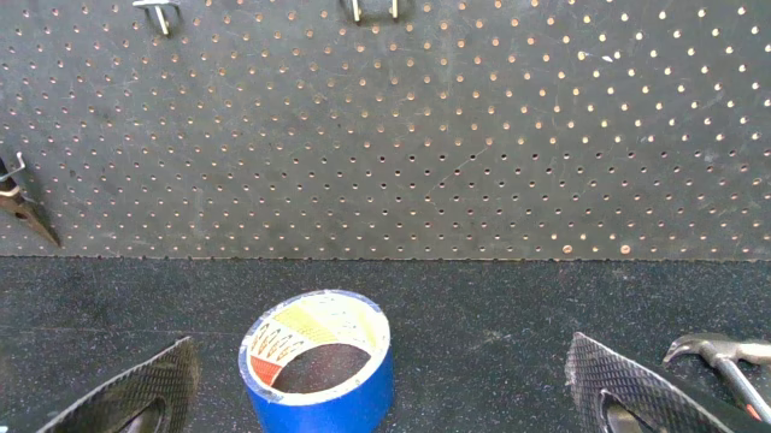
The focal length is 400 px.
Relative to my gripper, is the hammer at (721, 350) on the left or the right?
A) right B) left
A)
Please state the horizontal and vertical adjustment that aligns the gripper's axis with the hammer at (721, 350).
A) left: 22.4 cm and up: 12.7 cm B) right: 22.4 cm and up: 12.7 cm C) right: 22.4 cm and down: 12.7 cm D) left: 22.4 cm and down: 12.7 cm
C)
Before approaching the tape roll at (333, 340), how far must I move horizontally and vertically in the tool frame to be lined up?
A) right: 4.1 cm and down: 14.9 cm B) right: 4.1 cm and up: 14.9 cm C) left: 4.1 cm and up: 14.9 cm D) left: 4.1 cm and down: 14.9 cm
D)
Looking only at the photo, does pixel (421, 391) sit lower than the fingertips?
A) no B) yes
B)
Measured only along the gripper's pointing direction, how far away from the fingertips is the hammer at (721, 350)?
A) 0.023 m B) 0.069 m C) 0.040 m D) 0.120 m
D)
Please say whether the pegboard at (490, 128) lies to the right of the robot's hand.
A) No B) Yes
B)
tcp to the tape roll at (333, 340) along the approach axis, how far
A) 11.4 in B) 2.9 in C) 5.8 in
C)
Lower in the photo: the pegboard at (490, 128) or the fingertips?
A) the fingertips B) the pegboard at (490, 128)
A)
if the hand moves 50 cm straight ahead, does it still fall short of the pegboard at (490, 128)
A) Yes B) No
B)
